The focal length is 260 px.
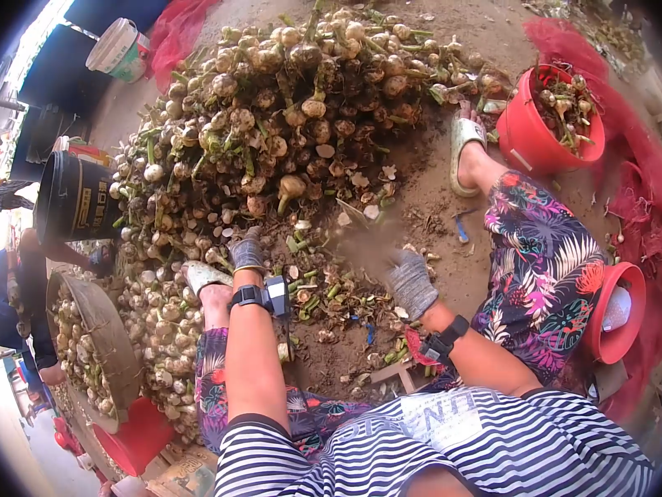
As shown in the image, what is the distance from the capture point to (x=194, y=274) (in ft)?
2.134

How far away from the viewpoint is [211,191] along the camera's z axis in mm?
684

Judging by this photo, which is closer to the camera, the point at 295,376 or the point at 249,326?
the point at 249,326

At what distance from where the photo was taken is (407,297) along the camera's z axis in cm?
33.0

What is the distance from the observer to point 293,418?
16.35 inches

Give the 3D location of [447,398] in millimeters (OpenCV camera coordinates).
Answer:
(141, 182, 249)

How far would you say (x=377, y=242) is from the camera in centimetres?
62.2

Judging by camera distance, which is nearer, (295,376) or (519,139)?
(519,139)

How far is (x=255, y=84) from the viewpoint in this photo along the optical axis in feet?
1.441

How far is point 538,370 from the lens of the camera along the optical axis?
23.6 cm

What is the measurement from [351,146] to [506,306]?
0.484 metres

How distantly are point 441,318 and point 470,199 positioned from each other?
0.410 m

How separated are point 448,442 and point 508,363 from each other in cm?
14.6

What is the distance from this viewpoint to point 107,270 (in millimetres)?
844

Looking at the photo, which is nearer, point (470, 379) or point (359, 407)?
point (470, 379)

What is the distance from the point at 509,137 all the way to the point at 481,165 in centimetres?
15.3

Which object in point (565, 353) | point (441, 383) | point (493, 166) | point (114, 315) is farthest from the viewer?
point (114, 315)

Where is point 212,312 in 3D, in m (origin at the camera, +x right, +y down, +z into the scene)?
(-0.311, 0.165, 0.599)

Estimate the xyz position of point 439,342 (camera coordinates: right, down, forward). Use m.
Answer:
(0.151, 0.131, 0.316)

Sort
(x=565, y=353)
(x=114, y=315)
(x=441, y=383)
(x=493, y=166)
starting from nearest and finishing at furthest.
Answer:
(x=565, y=353) < (x=441, y=383) < (x=493, y=166) < (x=114, y=315)

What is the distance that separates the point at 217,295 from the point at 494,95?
986mm

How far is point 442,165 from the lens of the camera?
1.957ft

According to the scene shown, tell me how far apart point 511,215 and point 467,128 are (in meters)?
0.295
